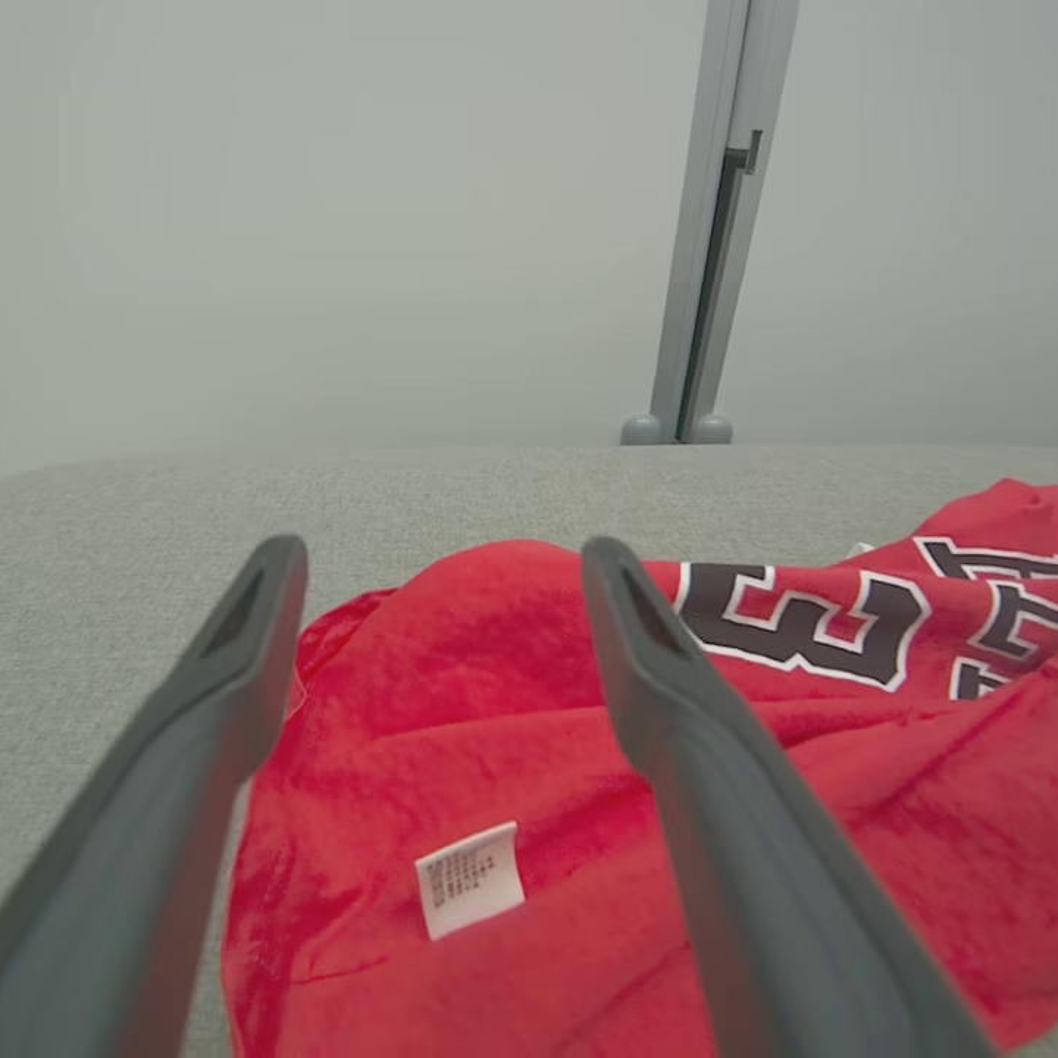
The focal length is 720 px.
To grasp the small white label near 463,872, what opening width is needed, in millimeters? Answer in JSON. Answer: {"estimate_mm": 25}
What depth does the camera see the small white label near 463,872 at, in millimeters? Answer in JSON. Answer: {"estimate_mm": 184}
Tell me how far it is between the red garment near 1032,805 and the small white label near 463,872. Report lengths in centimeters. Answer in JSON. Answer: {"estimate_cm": 14.6}
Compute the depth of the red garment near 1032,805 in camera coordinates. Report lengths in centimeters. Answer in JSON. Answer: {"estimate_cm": 17.8}
